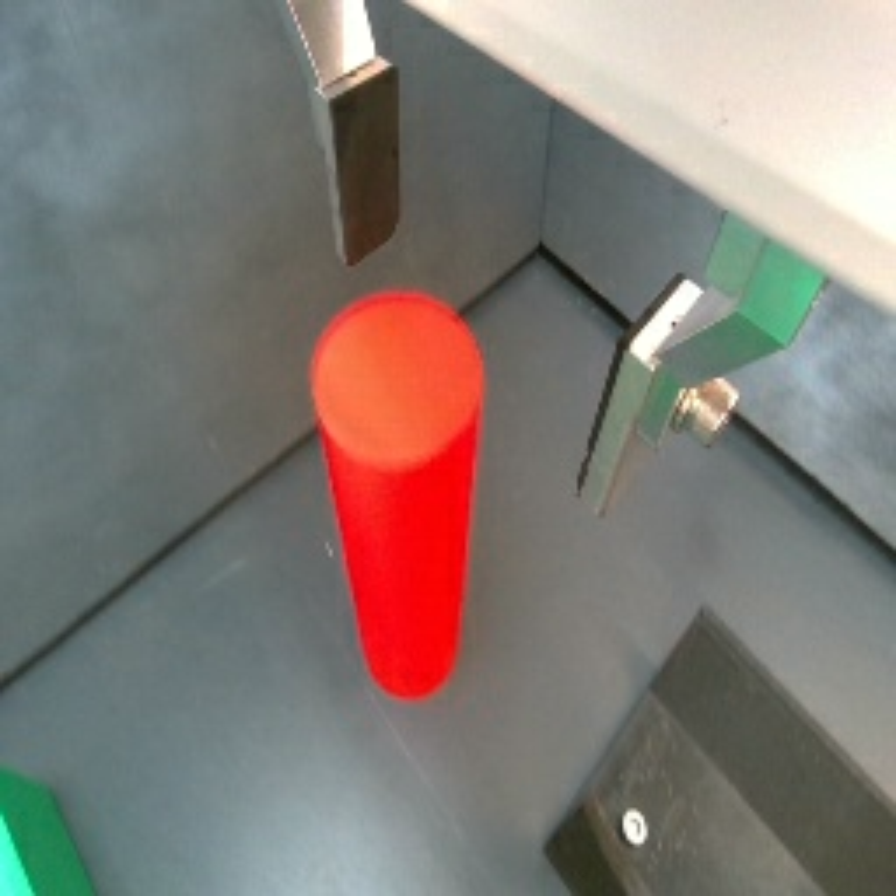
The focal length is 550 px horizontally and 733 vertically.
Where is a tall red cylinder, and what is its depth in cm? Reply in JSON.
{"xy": [397, 379], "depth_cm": 15.9}
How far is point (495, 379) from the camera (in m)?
0.361
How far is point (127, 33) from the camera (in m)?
0.270
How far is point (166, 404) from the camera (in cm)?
28.8
